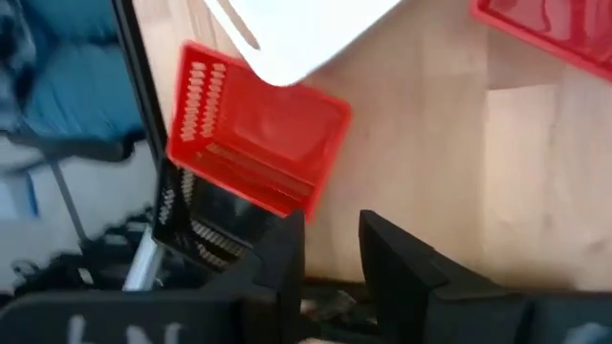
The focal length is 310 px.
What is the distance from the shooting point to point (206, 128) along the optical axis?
32.6cm

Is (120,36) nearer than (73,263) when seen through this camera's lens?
Yes

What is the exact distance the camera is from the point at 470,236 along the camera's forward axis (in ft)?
0.942

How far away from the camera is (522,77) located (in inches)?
9.22

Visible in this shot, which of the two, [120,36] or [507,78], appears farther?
[120,36]

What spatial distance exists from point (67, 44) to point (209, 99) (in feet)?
1.482

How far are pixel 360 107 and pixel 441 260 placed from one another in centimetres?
22.7

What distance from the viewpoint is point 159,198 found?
1.164 feet

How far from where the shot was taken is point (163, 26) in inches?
12.60

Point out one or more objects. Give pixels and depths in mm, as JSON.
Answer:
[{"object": "red basket", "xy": [258, 134], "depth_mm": 326}, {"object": "white basket", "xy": [297, 28], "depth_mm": 276}]

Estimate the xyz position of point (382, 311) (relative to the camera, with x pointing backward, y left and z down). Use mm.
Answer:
(-85, -21, 38)

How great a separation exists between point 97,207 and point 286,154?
1.248 meters

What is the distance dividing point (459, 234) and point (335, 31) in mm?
217

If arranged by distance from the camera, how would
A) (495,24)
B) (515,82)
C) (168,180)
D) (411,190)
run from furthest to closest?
(168,180)
(411,190)
(515,82)
(495,24)

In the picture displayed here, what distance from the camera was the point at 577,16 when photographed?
213 mm

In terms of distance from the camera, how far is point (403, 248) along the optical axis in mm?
76

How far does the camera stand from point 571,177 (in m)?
0.245

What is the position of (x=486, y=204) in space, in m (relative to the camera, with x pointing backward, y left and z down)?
(-0.274, -0.160, 0.028)
